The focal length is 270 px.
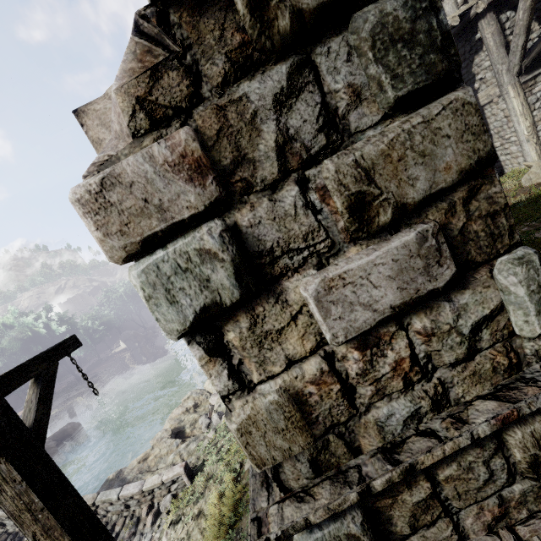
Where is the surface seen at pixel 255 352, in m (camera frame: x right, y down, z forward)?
(-0.11, 0.59, 1.96)

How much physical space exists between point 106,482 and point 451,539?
11.5 metres

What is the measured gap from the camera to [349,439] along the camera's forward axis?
6.95 ft

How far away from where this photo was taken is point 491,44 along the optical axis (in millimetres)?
9727

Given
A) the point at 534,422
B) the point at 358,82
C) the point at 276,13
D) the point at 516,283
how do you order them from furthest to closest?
1. the point at 534,422
2. the point at 516,283
3. the point at 358,82
4. the point at 276,13

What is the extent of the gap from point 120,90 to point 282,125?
1017 millimetres

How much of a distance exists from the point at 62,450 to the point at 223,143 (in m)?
25.5

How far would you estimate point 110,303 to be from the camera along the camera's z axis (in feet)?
178

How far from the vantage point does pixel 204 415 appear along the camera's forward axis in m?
11.6

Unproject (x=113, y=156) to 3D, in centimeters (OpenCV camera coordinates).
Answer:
(-99, -72, 171)

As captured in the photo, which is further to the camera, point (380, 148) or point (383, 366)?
point (383, 366)

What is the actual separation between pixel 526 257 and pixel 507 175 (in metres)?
12.6

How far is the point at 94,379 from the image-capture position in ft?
117

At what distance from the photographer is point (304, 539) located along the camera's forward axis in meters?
2.17

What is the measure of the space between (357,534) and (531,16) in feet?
46.1

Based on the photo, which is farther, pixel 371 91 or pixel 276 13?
pixel 371 91

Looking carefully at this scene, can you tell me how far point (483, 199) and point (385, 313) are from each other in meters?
1.05

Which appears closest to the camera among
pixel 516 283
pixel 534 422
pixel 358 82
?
pixel 358 82

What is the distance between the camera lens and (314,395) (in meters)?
2.04

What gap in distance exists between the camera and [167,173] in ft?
5.58

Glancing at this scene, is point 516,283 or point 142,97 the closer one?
point 142,97

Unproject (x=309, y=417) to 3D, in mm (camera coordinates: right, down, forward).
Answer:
(301, 1121, 2068)

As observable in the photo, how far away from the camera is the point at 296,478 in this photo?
2.14m
